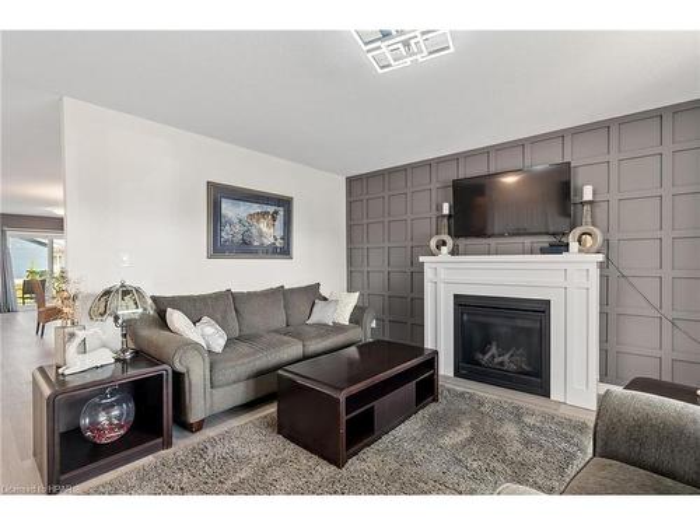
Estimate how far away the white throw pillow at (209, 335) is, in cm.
255.9
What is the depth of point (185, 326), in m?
2.461
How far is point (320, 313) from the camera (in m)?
3.643
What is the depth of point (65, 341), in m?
2.012
